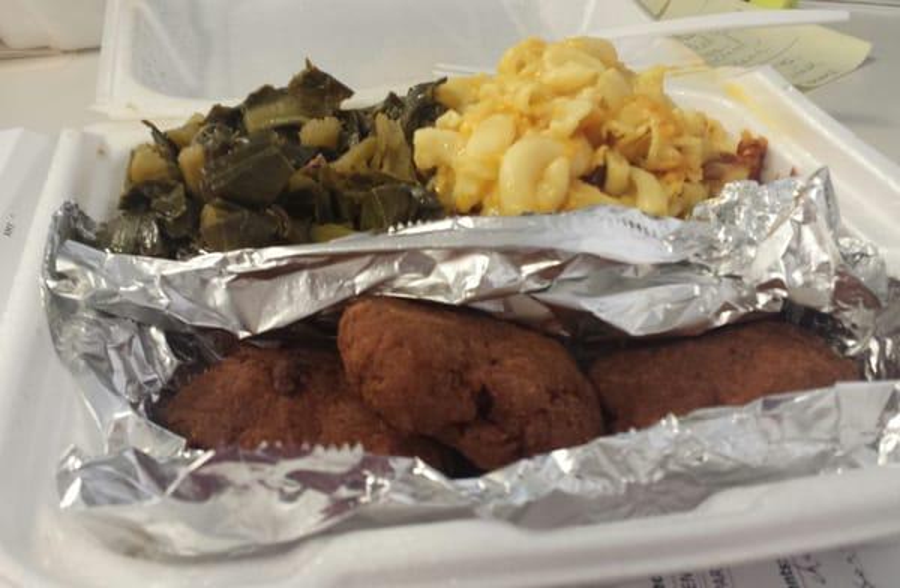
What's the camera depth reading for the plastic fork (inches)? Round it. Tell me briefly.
16 in, roughly.
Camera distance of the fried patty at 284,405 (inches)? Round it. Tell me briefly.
Approximately 10 in.
